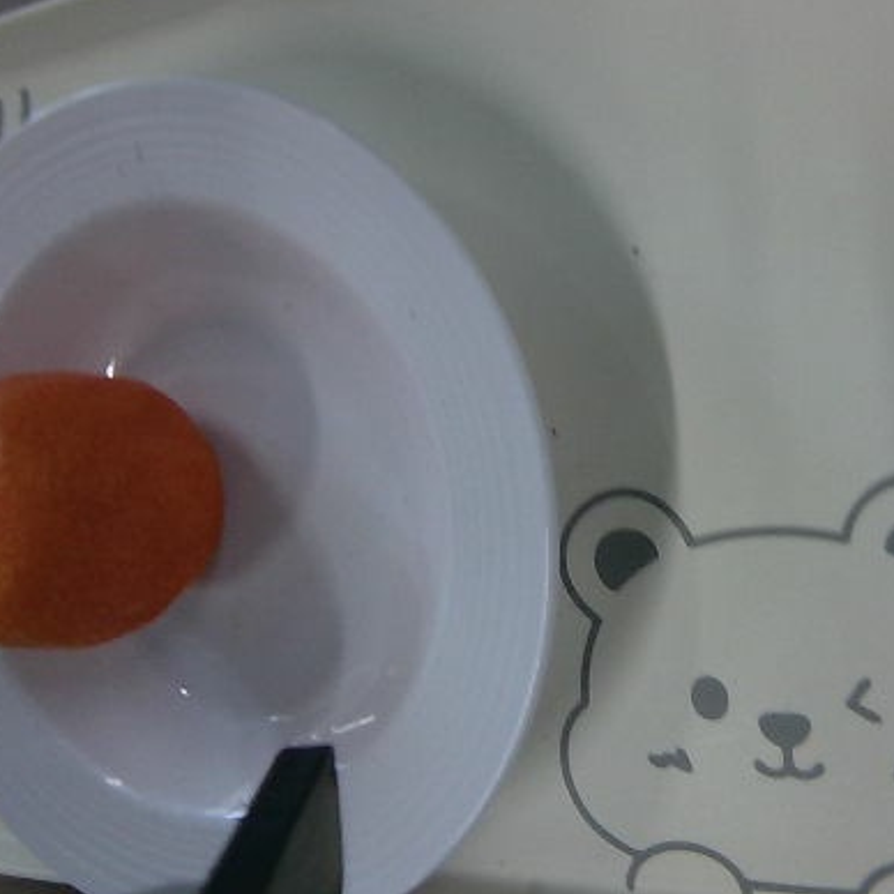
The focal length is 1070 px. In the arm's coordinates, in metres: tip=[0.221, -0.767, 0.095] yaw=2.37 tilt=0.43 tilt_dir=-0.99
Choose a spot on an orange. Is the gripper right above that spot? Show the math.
Orange: at (58, 496)
Going straight down, the gripper lands at: (791, 641)
Offset right in the image ≈ -0.156 m
Offset up in the image ≈ 0.034 m
Image right, in the arm's axes = (cos(yaw), sin(yaw)) = (cos(2.37), sin(2.37)) = (-0.717, 0.697)
Image up, in the arm's axes = (-sin(yaw), cos(yaw)) = (-0.697, -0.717)
Move = offset right * image right + offset up * image up = -0.156 * (-0.717, 0.697) + 0.034 * (-0.697, -0.717) = (0.088, -0.133) m
Target = tip + move = (0.221, -0.767) + (0.088, -0.133) = (0.309, -0.900) m
Length of the move = sqrt(0.088^2 + (-0.133)^2) = 0.159 m
Lined up (within 0.02 m)? 0.159 >= 0.02, so no
